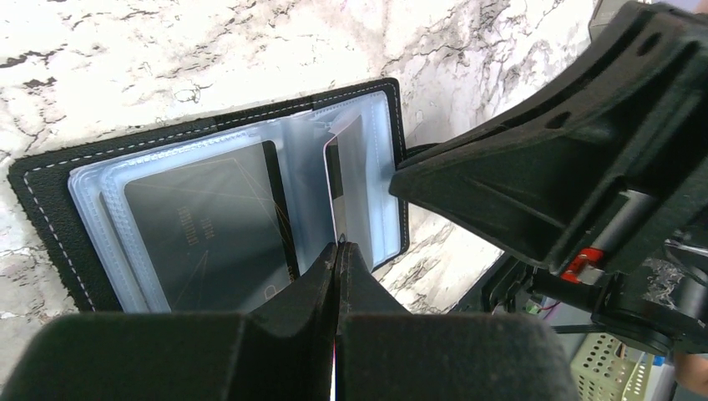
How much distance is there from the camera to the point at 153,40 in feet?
0.38

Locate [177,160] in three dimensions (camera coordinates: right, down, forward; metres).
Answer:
(-0.059, -0.015, 0.119)

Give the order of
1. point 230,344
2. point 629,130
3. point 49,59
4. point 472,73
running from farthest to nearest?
point 472,73
point 629,130
point 49,59
point 230,344

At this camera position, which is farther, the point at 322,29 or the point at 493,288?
the point at 493,288

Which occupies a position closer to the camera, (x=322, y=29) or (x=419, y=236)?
(x=322, y=29)

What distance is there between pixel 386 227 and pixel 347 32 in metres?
0.10

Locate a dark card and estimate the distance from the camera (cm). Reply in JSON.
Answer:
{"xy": [208, 225], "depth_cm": 12.9}

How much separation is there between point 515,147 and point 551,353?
0.12 metres

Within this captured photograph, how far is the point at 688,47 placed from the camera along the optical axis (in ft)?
0.34

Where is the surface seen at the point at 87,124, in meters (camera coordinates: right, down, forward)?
(-0.082, -0.024, 0.108)

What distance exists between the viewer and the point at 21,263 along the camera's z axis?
0.345 ft

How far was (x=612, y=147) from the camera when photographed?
12.7cm

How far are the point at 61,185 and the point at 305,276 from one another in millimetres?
74

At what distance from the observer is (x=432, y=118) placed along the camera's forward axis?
0.22 meters

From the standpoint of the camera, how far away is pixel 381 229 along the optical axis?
0.20 metres

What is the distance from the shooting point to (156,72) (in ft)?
0.39

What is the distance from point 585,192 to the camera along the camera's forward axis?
139 millimetres

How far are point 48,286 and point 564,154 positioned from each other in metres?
0.18
